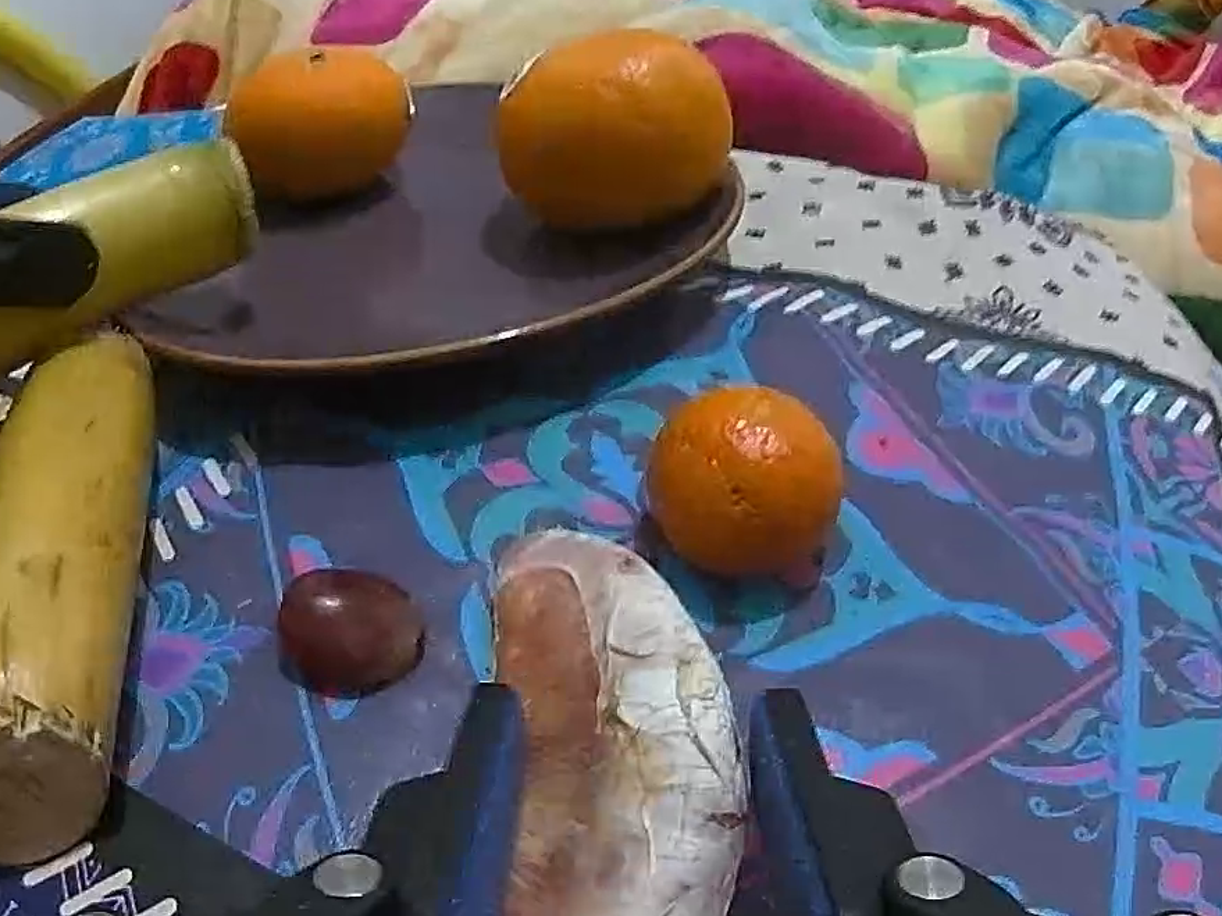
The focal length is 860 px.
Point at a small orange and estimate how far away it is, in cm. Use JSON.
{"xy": [743, 469], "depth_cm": 14.8}
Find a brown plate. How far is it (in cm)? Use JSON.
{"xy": [434, 267], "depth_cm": 23.2}
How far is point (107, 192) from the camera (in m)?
0.16
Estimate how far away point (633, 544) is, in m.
0.17
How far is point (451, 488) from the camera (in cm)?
17.4
